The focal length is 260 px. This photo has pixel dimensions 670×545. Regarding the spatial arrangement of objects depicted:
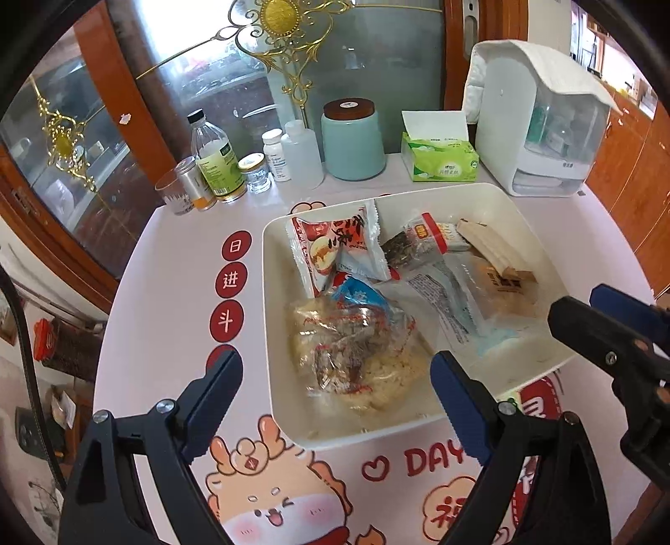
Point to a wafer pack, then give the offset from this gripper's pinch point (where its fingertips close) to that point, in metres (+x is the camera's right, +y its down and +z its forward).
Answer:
(494, 247), offset (0.194, -0.079, 0.133)

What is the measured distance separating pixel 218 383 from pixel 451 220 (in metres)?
0.340

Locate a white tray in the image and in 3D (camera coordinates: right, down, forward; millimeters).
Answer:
(277, 390), at (-46, 87, 196)

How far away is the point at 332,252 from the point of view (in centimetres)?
26.3

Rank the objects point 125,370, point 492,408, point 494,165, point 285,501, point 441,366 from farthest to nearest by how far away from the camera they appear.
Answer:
point 494,165, point 125,370, point 285,501, point 441,366, point 492,408

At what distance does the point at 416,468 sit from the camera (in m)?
0.204

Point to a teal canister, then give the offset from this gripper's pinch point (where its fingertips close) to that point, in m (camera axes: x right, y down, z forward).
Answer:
(354, 142), offset (0.035, -0.263, 0.241)

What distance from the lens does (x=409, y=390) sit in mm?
245

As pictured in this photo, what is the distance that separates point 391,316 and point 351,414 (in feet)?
0.359

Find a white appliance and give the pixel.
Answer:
[540, 121]

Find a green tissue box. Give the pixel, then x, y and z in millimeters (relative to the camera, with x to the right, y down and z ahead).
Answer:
(440, 159), at (181, -210, 372)

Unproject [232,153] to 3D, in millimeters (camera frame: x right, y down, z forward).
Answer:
(-186, -241, 405)

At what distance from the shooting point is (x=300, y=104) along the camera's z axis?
15.86 inches

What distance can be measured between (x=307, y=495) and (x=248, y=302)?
25.6 centimetres

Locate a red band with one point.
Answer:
(437, 234)

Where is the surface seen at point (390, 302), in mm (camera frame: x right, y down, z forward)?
(64, 20, 282)

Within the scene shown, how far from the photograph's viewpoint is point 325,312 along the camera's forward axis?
0.271 m

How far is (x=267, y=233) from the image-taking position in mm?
282

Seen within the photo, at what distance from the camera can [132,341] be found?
32.9cm

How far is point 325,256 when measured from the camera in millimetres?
267

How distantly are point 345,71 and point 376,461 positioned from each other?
0.590 meters

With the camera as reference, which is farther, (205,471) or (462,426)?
(205,471)
